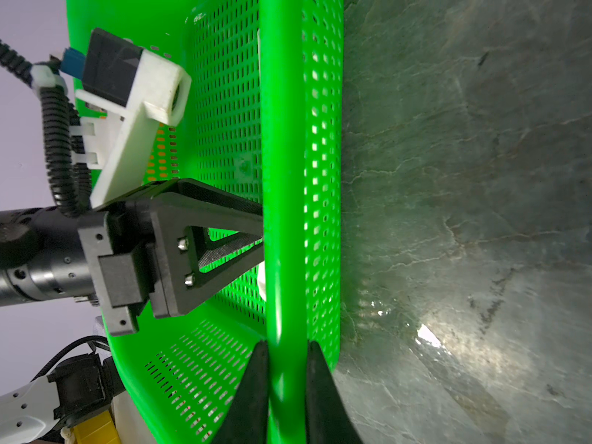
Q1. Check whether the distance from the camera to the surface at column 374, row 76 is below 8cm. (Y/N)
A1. N

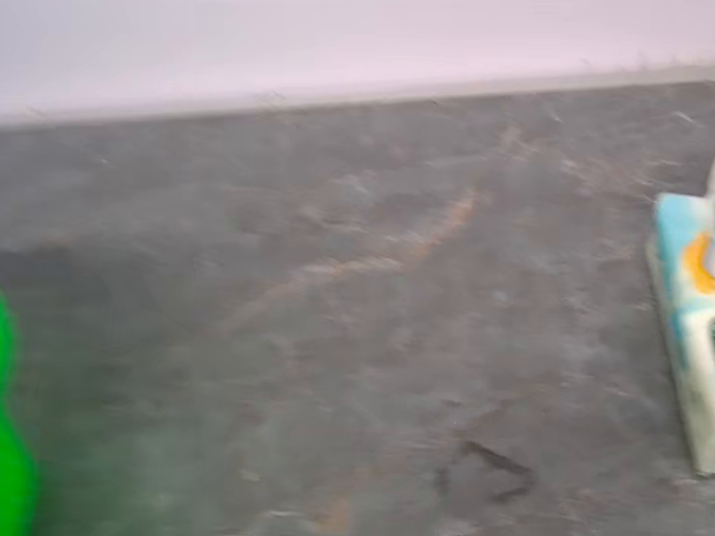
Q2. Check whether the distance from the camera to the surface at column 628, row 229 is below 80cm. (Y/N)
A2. Y

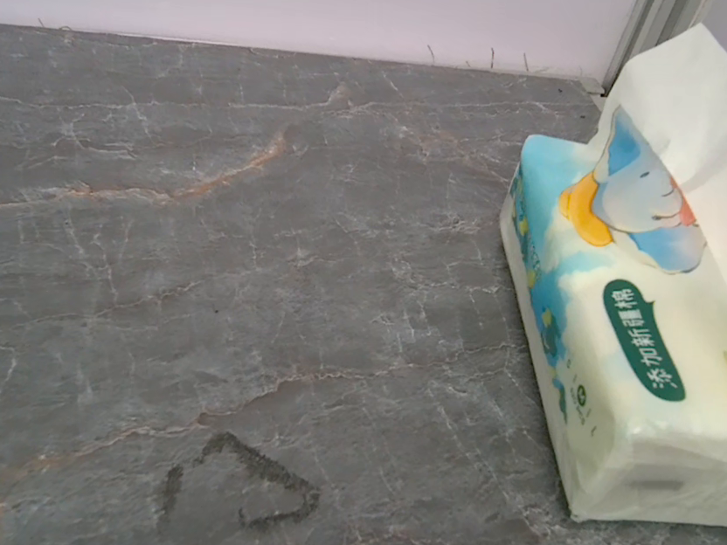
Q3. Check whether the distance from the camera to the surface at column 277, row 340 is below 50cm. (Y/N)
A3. Y

